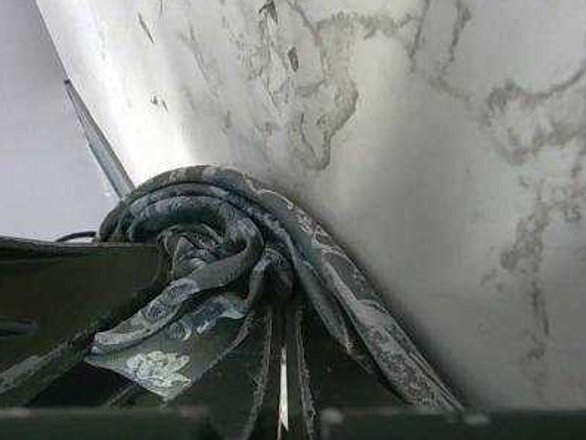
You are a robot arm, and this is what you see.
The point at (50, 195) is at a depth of 0.685 m.
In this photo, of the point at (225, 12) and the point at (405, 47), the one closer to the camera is the point at (405, 47).
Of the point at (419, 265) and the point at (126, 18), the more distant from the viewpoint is the point at (126, 18).
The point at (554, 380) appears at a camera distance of 0.074 m.
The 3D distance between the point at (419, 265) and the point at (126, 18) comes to 0.159 m.
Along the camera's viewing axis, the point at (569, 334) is 0.067 m out.
